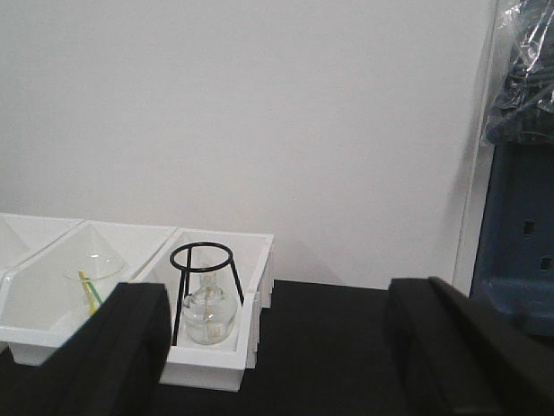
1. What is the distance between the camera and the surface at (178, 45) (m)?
Somewhere near 0.678 m.
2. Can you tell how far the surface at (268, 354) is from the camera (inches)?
That's 23.8 in.
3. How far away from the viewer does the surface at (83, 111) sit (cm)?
The surface at (83, 111) sits about 74.0 cm away.
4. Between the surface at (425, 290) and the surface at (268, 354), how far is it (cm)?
My estimate is 53.2 cm.
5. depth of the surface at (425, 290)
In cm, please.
It's 10.4 cm away.
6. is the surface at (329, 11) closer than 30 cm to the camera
No
